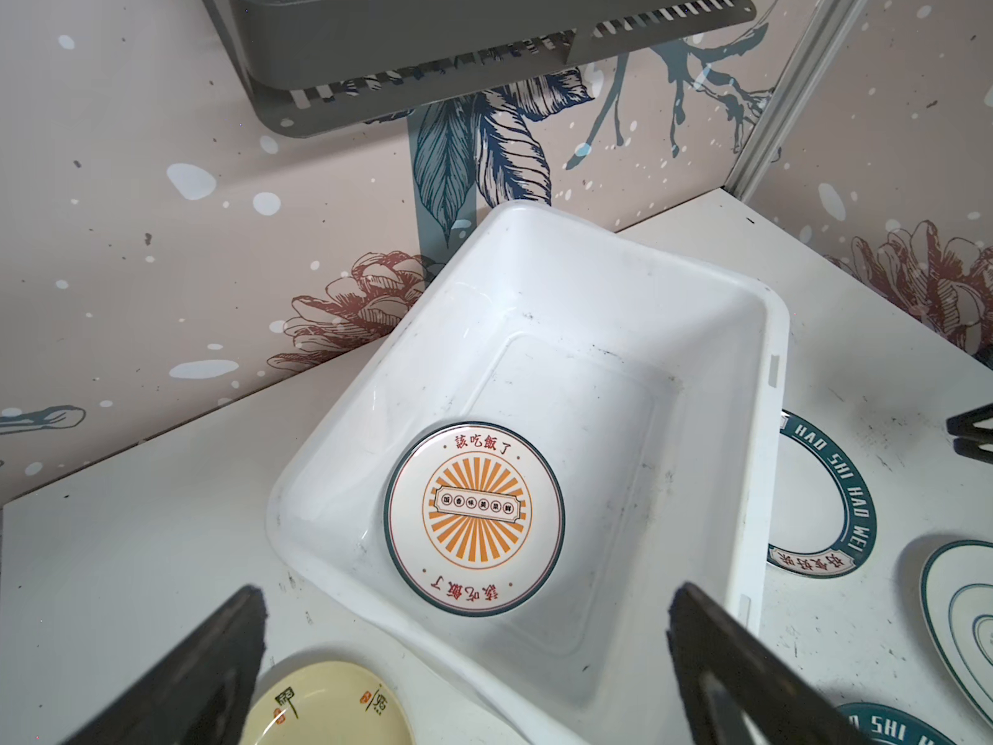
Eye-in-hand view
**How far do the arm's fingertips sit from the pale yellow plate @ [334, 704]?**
About 340 millimetres

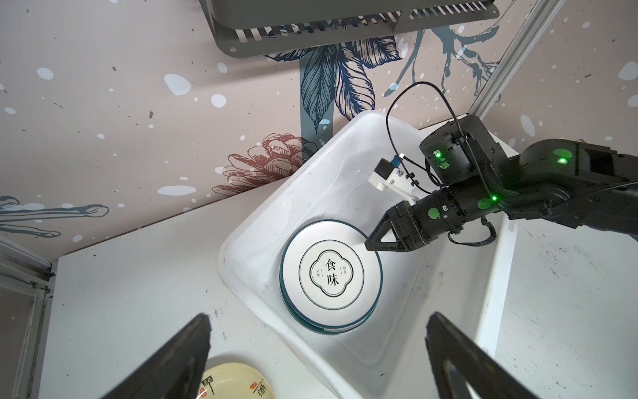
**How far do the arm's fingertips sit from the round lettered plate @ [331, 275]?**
About 321 millimetres

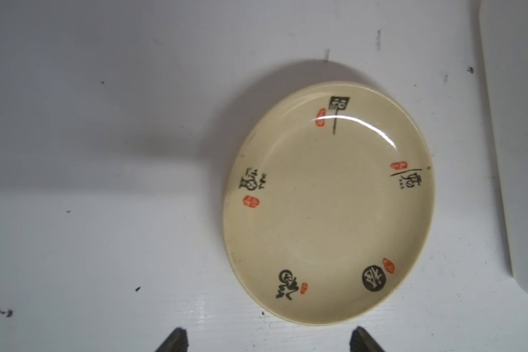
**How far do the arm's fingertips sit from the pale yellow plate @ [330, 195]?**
About 105 millimetres

